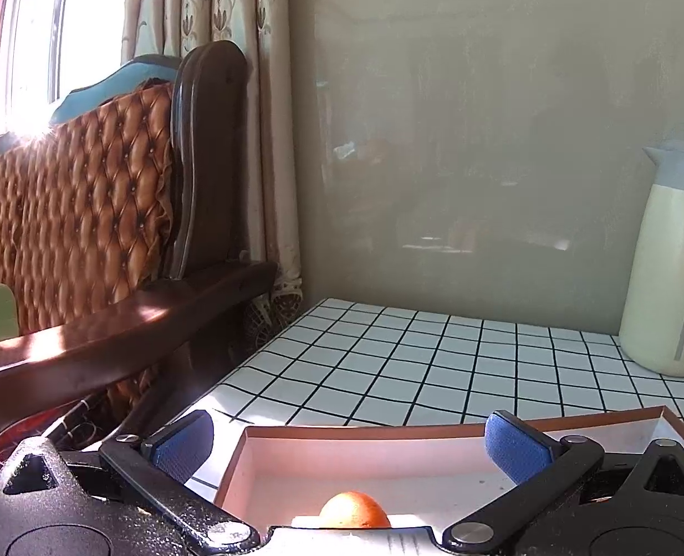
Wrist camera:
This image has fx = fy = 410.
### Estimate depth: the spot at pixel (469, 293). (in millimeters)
Looks like 580mm.

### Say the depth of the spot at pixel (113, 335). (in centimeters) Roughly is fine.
The depth is 34cm.

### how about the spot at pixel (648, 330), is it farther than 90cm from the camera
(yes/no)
No.

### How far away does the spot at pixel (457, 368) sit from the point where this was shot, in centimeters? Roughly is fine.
Depth: 42cm.

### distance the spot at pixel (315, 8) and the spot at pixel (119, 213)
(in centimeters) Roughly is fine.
It's about 43cm.

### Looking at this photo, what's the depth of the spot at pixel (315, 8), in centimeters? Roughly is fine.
The depth is 55cm.

